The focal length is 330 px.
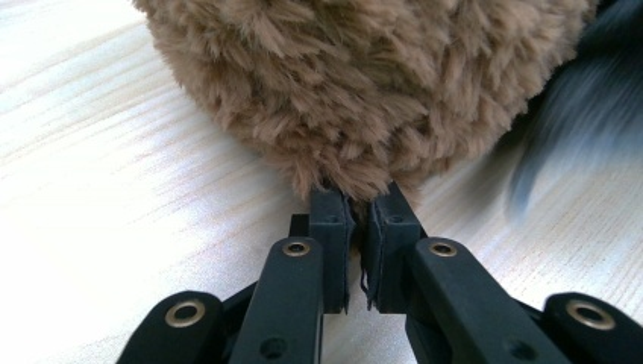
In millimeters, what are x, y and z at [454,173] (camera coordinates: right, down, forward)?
(53, -3, 132)

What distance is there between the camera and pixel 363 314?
3.96 inches

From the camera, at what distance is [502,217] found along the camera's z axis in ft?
0.404

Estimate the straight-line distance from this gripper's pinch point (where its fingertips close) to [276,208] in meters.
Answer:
0.026

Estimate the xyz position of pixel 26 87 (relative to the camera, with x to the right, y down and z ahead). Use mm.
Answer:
(-121, -39, 134)

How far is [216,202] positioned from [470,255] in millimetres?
83

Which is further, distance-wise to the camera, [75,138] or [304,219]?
[75,138]

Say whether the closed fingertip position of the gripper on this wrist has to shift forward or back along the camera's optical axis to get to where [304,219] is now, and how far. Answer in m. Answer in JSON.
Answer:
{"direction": "back", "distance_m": 0.025}

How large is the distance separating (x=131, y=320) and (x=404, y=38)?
0.340 ft

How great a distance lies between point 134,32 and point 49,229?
102mm

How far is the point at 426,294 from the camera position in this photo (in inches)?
2.48

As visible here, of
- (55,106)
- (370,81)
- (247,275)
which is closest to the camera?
(370,81)

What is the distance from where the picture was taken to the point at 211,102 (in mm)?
88

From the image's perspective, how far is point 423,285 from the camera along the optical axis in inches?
2.55

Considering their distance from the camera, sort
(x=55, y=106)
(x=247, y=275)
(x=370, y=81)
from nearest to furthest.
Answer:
(x=370, y=81) → (x=247, y=275) → (x=55, y=106)

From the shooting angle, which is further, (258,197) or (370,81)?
(258,197)

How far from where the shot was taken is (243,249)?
0.352 ft

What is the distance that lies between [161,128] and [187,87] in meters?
0.045

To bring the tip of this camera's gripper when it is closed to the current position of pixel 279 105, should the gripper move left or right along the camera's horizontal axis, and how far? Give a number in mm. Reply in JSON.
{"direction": "left", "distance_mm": 20}

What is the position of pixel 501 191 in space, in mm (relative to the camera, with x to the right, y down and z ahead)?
(71, 4, 129)

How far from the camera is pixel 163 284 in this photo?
99 mm

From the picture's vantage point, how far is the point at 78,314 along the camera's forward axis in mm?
93

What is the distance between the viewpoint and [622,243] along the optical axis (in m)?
0.122

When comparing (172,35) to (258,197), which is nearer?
(172,35)

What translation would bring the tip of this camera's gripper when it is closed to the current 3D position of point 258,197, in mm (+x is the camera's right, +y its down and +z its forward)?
(-32, -2, 4)

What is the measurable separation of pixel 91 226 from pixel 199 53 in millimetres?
70
